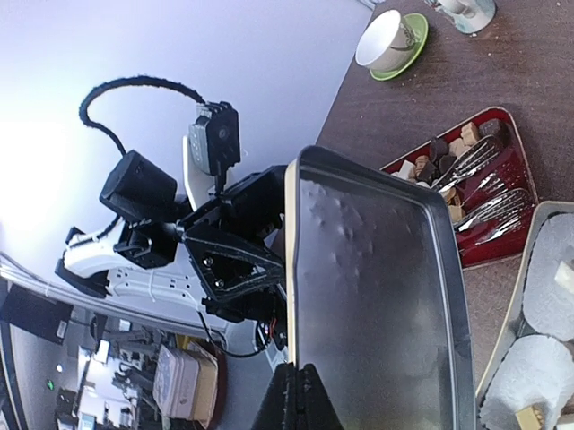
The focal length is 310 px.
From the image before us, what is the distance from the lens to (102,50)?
0.52 metres

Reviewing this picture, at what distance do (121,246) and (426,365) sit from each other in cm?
35.1

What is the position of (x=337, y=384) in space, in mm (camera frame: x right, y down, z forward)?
(19, 69, 108)

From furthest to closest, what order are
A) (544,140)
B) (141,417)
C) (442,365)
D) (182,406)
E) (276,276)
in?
(141,417)
(182,406)
(544,140)
(276,276)
(442,365)

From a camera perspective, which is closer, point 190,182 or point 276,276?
point 276,276

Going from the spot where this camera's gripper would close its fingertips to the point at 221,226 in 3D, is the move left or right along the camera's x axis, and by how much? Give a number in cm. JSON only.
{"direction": "left", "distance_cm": 6.1}

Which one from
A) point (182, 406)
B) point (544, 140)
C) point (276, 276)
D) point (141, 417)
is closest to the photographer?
point (276, 276)

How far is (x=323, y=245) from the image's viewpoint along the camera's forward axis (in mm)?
128

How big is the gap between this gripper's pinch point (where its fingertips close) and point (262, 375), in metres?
0.55

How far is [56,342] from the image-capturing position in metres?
0.66

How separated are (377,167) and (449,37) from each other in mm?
246

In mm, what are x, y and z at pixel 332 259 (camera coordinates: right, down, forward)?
(17, 20, 128)

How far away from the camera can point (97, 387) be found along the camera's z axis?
2.80 m

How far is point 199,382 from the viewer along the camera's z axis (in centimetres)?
70.9

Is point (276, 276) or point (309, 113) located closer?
point (276, 276)

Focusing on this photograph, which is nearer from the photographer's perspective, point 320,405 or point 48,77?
point 320,405

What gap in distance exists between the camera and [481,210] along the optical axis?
0.850ft

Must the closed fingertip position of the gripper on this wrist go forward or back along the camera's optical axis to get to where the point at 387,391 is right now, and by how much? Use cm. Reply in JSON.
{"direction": "forward", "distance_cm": 2.7}

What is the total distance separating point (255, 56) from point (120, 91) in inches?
12.46

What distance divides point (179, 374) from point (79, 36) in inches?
34.10

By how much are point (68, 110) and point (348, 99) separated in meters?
0.63

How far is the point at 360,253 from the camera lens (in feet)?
0.45

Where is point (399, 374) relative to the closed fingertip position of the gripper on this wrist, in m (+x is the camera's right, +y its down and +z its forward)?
(0.050, 0.023, 0.033)

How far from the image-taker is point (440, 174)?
31.7cm

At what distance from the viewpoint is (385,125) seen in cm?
47.1

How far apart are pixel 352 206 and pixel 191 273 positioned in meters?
0.44

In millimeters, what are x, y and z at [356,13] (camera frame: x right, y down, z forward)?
(173, -530, 677)
